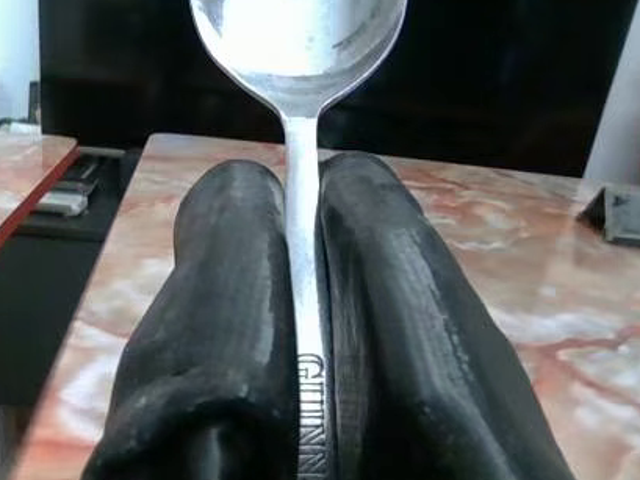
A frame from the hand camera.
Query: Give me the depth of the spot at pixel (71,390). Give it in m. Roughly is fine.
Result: 0.31
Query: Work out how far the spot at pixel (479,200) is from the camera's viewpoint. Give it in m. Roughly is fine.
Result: 0.80
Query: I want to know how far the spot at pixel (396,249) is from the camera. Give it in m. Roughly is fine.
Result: 0.07
